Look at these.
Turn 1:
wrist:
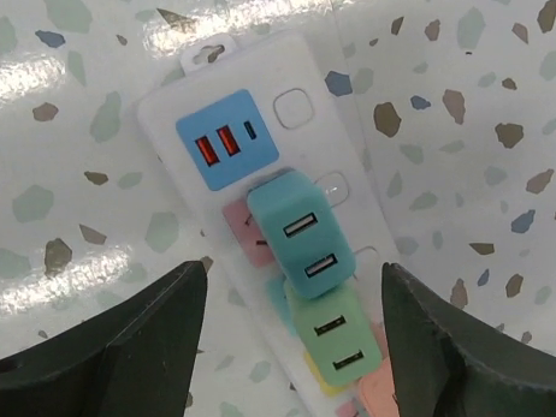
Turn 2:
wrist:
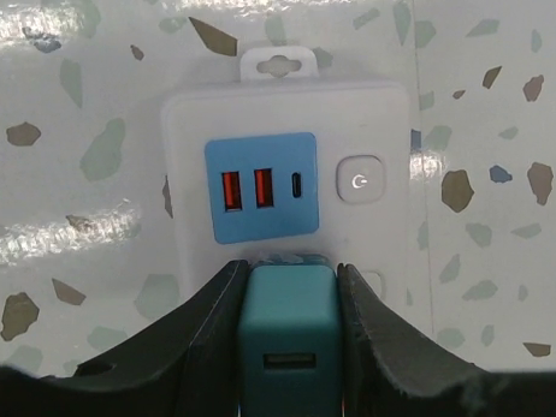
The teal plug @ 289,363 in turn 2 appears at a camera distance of 0.113 m.
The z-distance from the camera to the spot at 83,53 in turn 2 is 0.156 m.
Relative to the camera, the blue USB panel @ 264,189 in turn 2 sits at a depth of 0.144 m.
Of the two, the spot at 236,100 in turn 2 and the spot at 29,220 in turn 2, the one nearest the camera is the spot at 236,100 in turn 2.
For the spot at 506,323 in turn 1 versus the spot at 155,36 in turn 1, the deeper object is the spot at 506,323 in turn 1.
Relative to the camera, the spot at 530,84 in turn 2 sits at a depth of 0.181 m.
